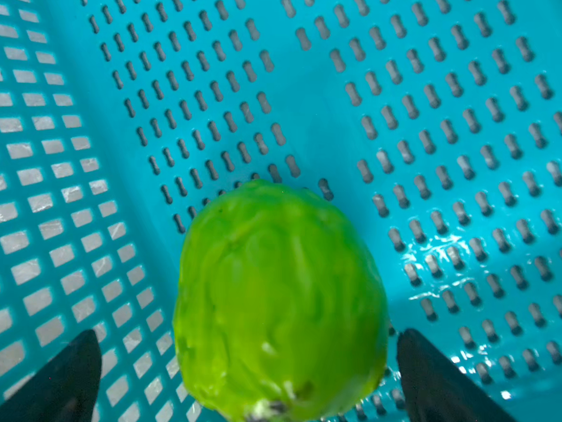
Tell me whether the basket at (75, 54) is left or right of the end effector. left
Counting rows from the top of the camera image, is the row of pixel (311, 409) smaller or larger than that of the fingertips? larger
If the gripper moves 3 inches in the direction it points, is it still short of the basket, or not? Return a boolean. true
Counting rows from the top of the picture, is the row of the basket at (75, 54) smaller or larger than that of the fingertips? smaller
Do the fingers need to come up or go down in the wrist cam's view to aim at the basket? up
